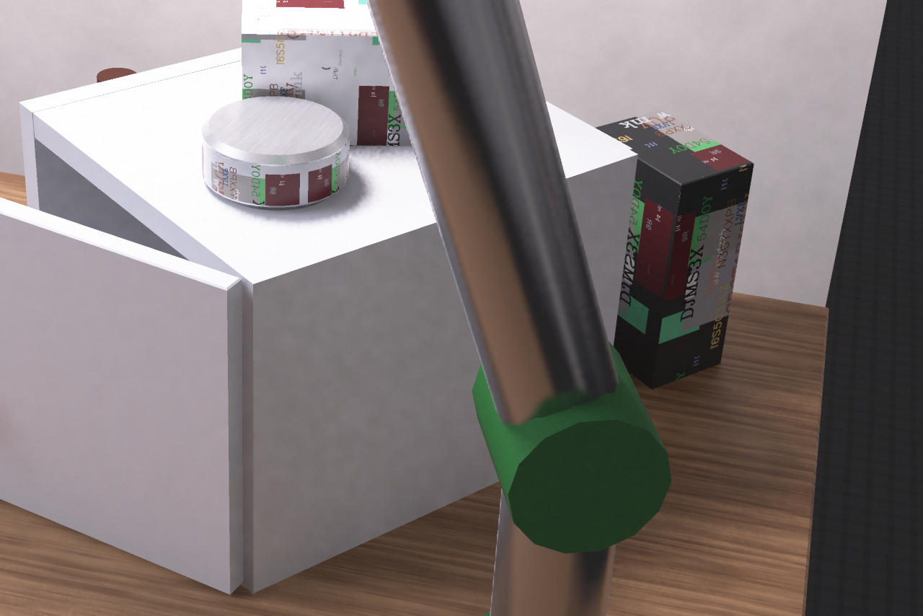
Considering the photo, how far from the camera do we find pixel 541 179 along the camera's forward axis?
29.59 inches

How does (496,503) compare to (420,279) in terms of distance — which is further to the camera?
(496,503)

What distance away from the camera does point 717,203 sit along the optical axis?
1.181 meters

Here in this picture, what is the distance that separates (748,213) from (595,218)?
0.535m

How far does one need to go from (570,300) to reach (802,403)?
49.2cm

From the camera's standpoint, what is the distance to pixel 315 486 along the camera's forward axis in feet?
3.346

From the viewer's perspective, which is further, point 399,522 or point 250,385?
point 399,522

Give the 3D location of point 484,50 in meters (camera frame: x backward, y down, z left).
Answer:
(-0.709, -0.105, -0.010)

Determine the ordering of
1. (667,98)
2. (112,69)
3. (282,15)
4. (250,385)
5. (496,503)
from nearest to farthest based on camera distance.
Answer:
(250,385) < (282,15) < (496,503) < (112,69) < (667,98)

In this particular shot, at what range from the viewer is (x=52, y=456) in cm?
104.0

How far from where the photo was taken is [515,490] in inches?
32.13

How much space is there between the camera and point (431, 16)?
0.696 metres

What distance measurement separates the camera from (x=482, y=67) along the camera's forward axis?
2.336ft

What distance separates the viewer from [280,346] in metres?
0.949

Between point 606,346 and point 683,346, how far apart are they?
1.375 ft

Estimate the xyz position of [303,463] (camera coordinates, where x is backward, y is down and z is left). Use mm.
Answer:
(-1004, 90, 91)

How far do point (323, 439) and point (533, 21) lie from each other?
0.636 metres
